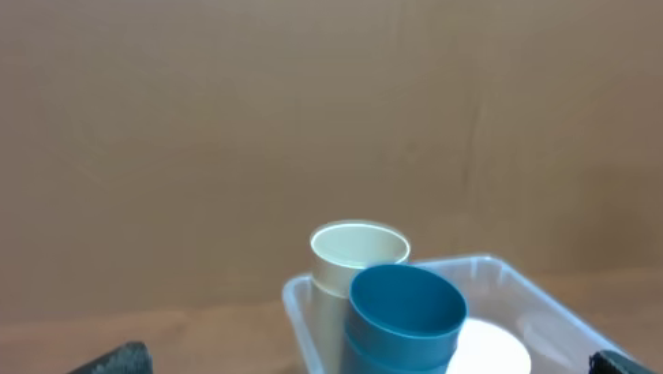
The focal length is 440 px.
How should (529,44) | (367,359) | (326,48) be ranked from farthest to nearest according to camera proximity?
(529,44) > (326,48) > (367,359)

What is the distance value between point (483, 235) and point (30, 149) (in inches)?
25.95

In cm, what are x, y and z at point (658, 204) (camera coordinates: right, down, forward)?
(63.0, 3.2, 79.3)

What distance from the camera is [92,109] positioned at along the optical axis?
57.1cm

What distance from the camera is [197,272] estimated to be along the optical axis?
661 millimetres

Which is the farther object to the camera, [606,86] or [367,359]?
[606,86]

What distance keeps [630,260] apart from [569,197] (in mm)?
228

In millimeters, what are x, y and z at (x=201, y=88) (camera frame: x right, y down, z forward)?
(-163, -125, 586)

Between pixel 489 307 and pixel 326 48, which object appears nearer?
pixel 489 307

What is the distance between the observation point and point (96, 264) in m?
0.63

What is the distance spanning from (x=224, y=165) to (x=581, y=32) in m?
0.57

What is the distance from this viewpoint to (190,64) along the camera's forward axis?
57.6cm

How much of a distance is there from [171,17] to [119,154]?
0.604 ft

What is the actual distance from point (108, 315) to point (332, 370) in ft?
1.33

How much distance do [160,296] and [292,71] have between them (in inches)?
14.74

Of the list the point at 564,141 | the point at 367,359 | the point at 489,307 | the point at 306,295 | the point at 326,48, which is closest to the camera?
the point at 367,359

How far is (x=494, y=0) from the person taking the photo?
24.42 inches

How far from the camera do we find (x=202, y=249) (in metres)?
0.65

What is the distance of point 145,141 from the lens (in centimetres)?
59.4

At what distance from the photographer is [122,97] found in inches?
22.57

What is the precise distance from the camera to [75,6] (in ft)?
1.76

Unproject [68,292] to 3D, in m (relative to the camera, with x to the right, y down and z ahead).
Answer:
(-0.359, 0.147, 0.635)

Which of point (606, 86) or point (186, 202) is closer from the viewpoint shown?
point (186, 202)
